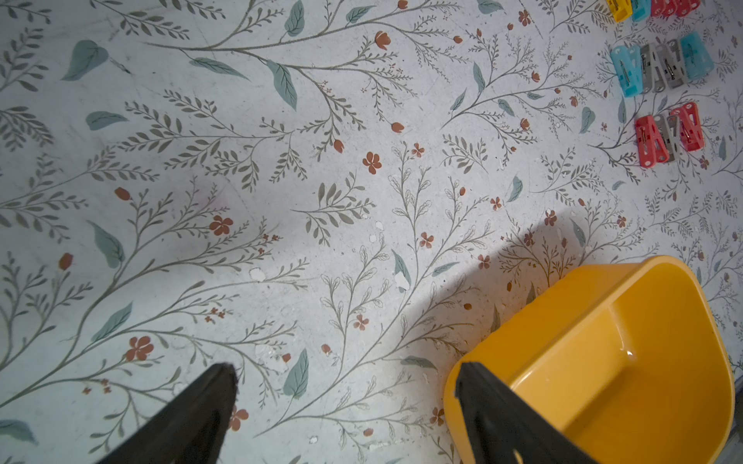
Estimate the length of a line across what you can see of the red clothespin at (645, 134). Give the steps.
Physical span: about 5.5 cm
Endpoints: (640, 118), (655, 162)
Span in the image = sqrt((655 - 640)^2 + (162 - 118)^2) = 46 px
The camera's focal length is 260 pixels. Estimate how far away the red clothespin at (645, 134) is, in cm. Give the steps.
Depth = focal length * physical span / span in the image = 260 * 5.5 / 46 = 31.1 cm
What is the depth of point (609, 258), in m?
0.296
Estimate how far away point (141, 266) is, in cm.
17.9
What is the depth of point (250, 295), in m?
0.197
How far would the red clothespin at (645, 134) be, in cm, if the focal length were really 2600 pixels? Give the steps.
Depth = focal length * physical span / span in the image = 2600 * 5.5 / 46 = 310.9 cm
